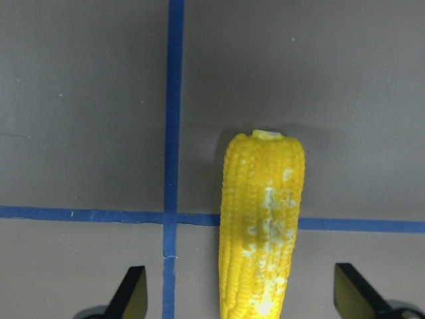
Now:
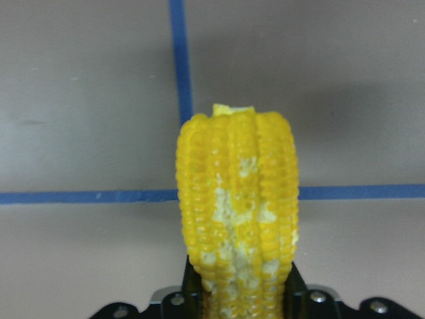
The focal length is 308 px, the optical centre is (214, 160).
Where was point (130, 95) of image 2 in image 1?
[115, 117]
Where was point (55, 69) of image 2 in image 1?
[37, 83]
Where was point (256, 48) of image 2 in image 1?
[244, 87]
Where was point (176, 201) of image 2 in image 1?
[153, 224]
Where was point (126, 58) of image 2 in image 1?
[115, 80]
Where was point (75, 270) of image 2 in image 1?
[39, 288]
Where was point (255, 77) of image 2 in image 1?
[240, 113]
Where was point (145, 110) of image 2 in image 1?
[130, 134]
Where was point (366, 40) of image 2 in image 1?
[342, 91]
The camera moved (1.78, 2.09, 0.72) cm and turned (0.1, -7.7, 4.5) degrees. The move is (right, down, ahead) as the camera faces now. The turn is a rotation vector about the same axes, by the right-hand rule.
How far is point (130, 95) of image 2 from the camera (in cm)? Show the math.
Match in image 1: (115, 117)
Lens distortion: small
Without the rotation = (115, 117) rotated by (-0.1, 7.7, -4.5) degrees = (156, 125)
Parallax in y = 125 - 95 = 30 px
Pixels from centre = 125 - 160 = -35 px
Depth = (focal length · move down - pixels from centre · move ahead) / parallax = (308 · 2.09 - (-35) · 0.72) / 30 = (643.72 - (-25.2)) / 30 = 668.92 / 30 = 22.3 cm
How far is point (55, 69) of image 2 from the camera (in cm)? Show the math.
Match in image 1: (37, 83)
Lens distortion: small
Without the rotation = (37, 83) rotated by (-0.1, 7.7, -4.5) degrees = (83, 100)
Parallax in y = 100 - 69 = 31 px
Pixels from centre = 100 - 160 = -60 px
Depth = (focal length · move down - pixels from centre · move ahead) / parallax = (308 · 2.09 - (-60) · 0.72) / 31 = (643.72 - (-43.2)) / 31 = 686.92 / 31 = 22.2 cm
